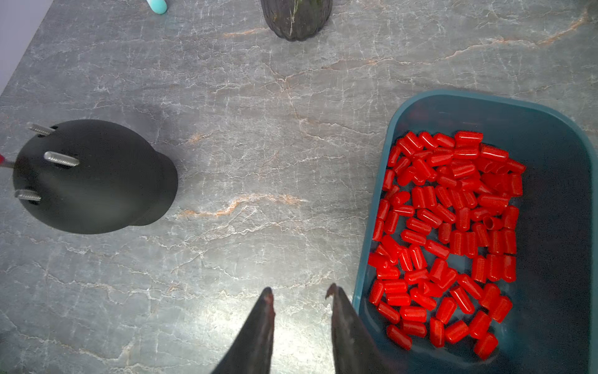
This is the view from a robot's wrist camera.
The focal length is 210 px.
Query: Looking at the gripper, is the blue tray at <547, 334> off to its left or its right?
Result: right
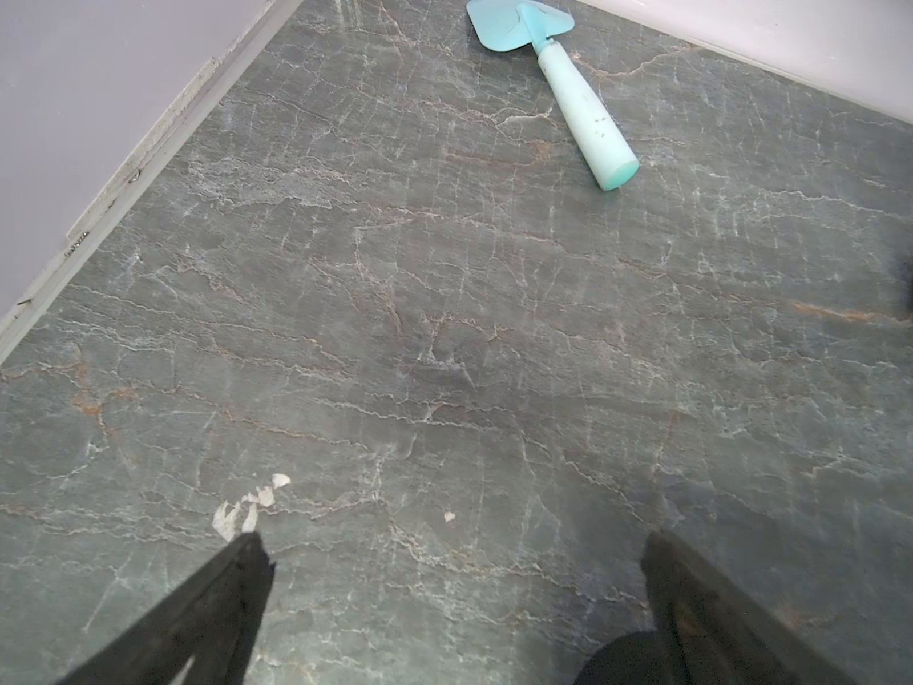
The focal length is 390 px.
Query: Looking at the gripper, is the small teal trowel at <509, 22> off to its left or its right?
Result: right
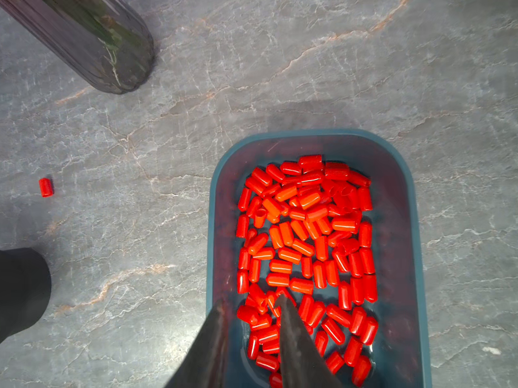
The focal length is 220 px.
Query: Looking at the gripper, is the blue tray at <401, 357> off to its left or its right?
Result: right
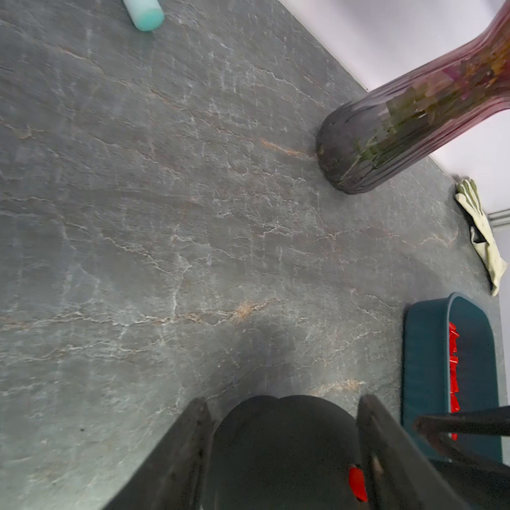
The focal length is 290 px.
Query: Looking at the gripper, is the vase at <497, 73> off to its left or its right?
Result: right
